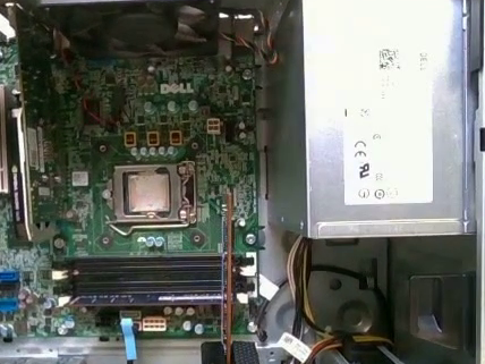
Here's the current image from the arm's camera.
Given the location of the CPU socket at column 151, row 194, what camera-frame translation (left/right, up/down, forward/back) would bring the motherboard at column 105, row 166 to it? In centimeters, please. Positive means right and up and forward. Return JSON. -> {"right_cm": 4, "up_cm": -2, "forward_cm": -1}
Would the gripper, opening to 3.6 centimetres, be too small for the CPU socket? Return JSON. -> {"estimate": true}
